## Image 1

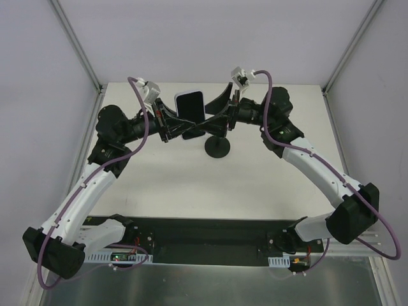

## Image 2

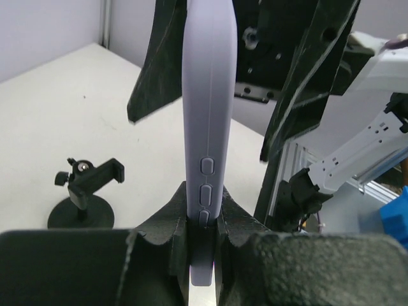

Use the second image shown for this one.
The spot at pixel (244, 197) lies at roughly 64 cm from the camera.
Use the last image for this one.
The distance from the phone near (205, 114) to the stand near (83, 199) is 29 cm.
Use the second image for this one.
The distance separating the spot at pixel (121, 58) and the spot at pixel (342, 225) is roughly 86 cm.
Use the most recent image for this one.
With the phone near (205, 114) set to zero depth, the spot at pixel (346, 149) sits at 42 cm.
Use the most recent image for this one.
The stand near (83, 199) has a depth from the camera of 31 cm.
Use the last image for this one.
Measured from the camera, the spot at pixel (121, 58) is 84 cm away.
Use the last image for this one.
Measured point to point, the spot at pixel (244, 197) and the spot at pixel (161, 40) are 52 cm apart.
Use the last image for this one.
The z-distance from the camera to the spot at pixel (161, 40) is 17 cm.
